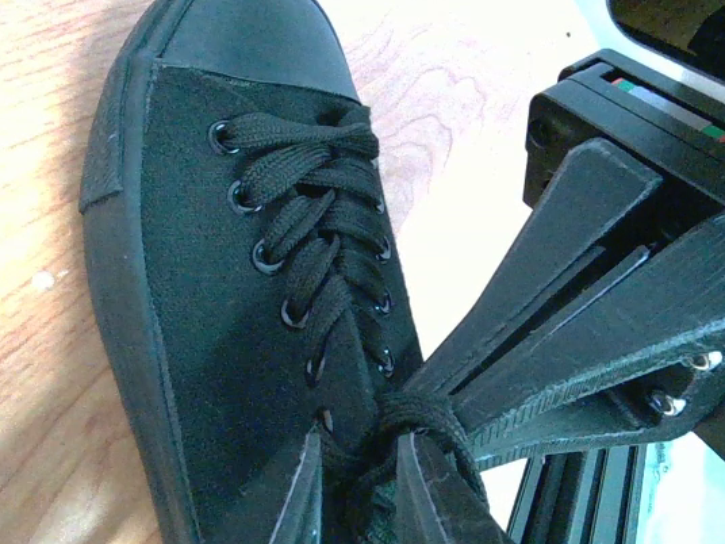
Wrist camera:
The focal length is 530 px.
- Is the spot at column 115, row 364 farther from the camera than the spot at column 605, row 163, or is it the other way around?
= spot at column 115, row 364
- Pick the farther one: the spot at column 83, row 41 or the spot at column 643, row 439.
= spot at column 83, row 41
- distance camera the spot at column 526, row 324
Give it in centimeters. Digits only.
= 10.5
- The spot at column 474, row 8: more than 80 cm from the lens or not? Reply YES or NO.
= NO
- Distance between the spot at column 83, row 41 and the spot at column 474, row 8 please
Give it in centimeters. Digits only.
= 28.2
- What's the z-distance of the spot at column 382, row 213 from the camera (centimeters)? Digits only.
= 15.4
